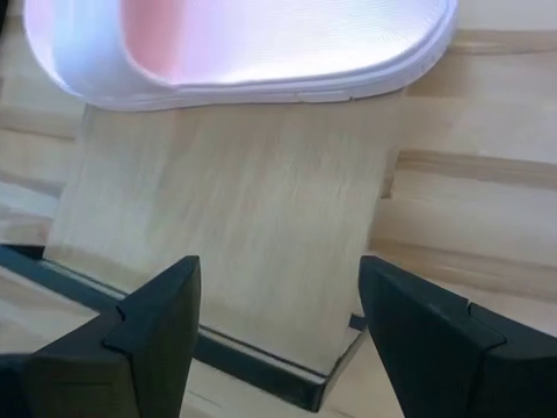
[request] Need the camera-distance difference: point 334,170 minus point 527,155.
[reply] -108 mm.
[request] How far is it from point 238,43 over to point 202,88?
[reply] 29 mm.
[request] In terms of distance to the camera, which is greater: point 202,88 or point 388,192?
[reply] Point 388,192.
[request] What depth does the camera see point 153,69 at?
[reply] 196 mm.
